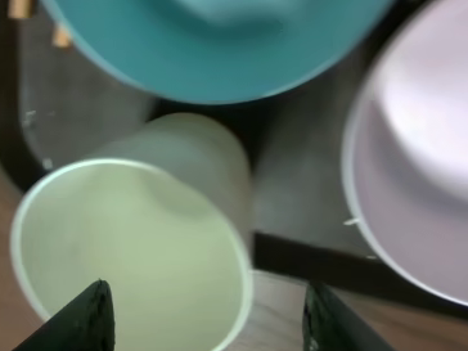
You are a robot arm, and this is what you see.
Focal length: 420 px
Which way should the small white cup @ x=134, y=219 slide to reach the nearer side edge of the photo, right or left? Format: JSON
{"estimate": "left"}
If the camera had to face the small white cup @ x=134, y=219 squarely, which way would it rotate, right or left? Format: JSON
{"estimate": "left"}
